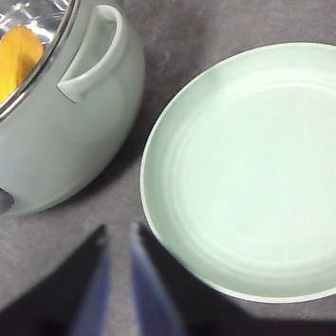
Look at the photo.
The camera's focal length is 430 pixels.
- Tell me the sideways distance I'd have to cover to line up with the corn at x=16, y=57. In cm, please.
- Looks like 9.5 cm to the left.
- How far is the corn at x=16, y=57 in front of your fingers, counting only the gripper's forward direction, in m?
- About 0.280 m.
